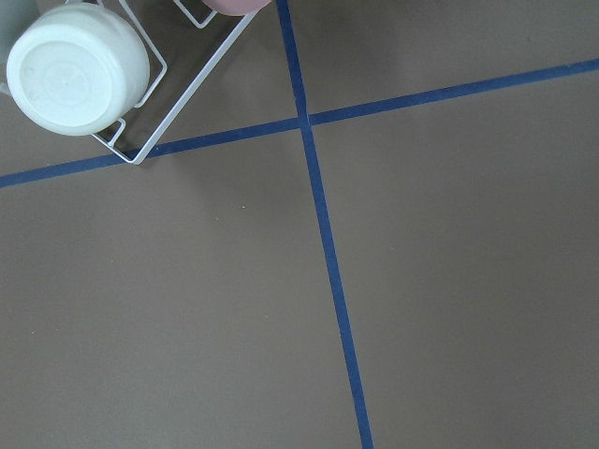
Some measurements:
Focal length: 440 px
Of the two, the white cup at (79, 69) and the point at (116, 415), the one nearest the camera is the white cup at (79, 69).
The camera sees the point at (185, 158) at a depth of 38.2 cm.
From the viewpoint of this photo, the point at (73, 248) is 38.6 cm away.
